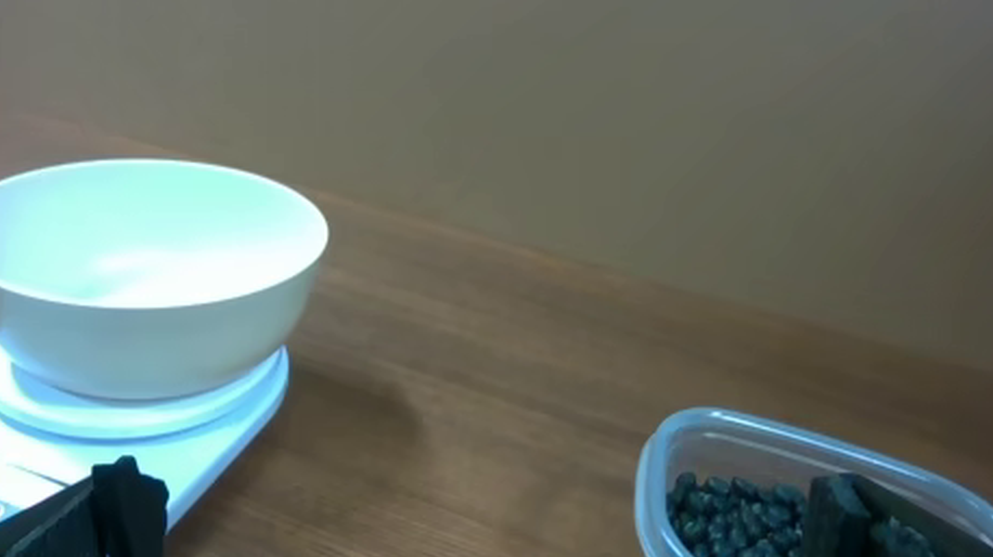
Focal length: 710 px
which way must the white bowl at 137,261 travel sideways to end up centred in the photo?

right

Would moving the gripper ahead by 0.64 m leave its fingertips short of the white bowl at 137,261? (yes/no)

no

